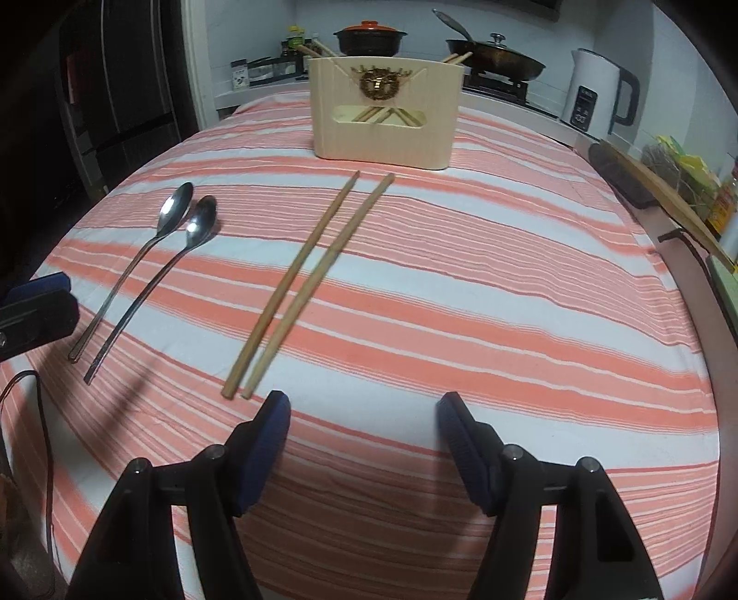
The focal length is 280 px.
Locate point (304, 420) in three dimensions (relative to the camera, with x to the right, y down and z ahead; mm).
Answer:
(-26, 45, 119)

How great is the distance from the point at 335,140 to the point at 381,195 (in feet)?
0.352

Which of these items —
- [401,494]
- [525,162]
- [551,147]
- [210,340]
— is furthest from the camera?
[551,147]

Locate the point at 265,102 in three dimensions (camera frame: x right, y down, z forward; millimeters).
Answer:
(-259, -572, 552)

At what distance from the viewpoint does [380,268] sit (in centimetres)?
17.6

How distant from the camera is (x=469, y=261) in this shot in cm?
18.1

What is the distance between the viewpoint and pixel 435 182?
0.823 ft

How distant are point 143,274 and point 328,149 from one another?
23.2 cm

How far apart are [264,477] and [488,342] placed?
4.95 inches

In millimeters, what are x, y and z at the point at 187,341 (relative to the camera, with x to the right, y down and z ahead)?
(-102, 13, 142)

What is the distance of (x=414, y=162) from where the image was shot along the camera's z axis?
270 mm

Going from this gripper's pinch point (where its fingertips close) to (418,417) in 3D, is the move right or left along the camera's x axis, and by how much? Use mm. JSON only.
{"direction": "right", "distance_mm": 23}

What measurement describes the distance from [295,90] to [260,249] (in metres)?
0.679

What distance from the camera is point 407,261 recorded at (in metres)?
0.180

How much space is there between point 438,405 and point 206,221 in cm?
21.3

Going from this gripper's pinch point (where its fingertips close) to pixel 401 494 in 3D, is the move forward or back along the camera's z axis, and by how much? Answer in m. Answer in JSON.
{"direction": "back", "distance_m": 0.030}

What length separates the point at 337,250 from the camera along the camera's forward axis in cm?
18.5

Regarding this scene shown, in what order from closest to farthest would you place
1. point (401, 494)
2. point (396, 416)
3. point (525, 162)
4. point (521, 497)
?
point (521, 497), point (401, 494), point (396, 416), point (525, 162)

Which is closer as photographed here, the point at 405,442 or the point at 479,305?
the point at 405,442

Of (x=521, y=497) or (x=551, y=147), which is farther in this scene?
(x=551, y=147)

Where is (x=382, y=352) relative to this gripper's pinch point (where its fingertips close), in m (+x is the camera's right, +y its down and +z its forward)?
(0.008, -0.020, 0.011)

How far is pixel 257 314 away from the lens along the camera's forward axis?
0.153m

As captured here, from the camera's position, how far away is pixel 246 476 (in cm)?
6.7

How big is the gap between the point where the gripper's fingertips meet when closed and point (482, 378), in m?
0.059

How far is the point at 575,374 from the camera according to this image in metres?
0.129

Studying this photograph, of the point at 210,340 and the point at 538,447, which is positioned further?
the point at 210,340

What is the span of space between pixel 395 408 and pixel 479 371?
0.048 m
